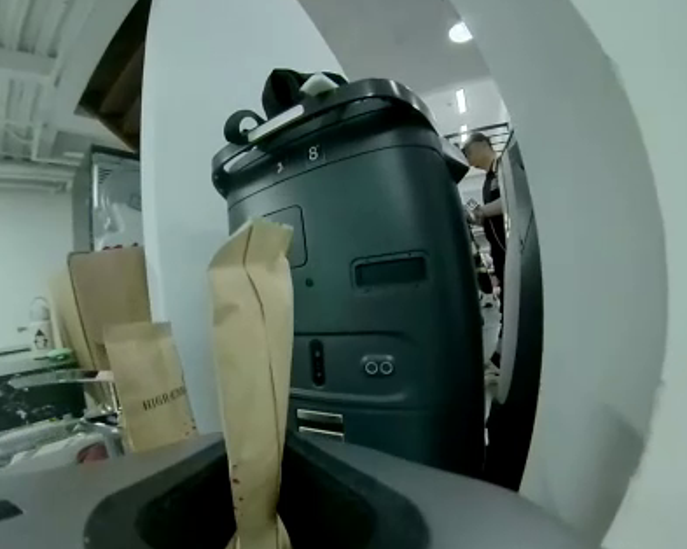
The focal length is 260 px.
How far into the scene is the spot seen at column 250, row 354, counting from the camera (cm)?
7.6 centimetres
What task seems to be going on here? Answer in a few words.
Picking up or moving a slim packet
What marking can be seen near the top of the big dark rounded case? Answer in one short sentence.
There is a pale number 8 near its top edge.
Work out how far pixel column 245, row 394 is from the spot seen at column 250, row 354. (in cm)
1.4 centimetres
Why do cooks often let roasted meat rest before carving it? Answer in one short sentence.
Resting helps the meat keep more of its juices when it is cut.
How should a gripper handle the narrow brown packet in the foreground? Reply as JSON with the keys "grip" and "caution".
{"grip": "hold it gently but firmly by its lower end", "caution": "avoid squeezing hard, since the paper-like wrapper could crumple or tear"}
